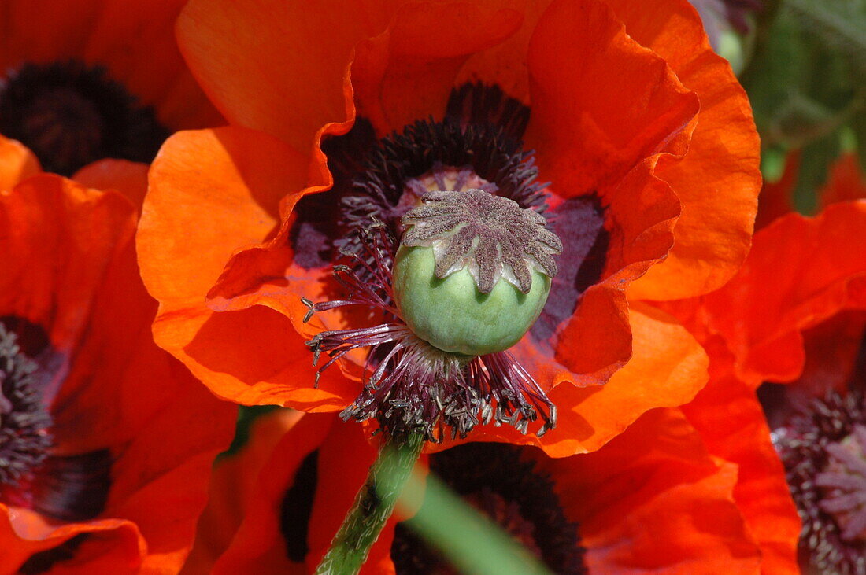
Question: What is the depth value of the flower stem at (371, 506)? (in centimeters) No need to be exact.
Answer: The depth is 26 centimeters.

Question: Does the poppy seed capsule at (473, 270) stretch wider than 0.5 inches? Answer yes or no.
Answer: yes

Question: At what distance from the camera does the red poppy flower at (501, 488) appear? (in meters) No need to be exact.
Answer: Approximately 0.34 meters.

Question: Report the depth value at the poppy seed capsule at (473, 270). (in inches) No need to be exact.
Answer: It's 10 inches away.

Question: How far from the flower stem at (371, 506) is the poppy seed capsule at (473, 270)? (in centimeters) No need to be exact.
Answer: Around 4 centimeters.

